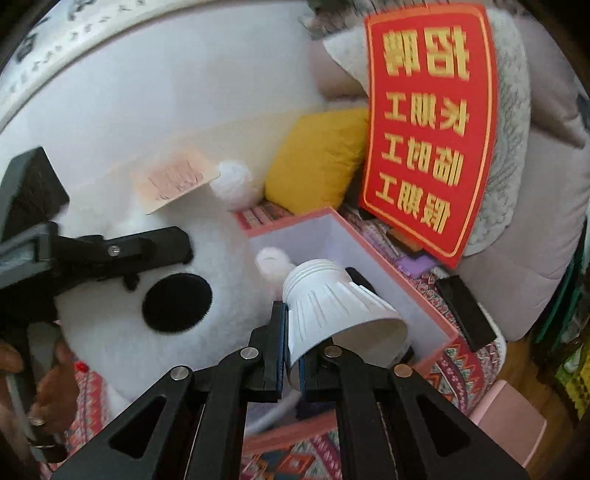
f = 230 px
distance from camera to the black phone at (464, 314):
28.9 cm
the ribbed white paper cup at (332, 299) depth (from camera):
9.7 cm
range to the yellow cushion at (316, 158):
60.0 cm
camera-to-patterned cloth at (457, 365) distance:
23.3 cm
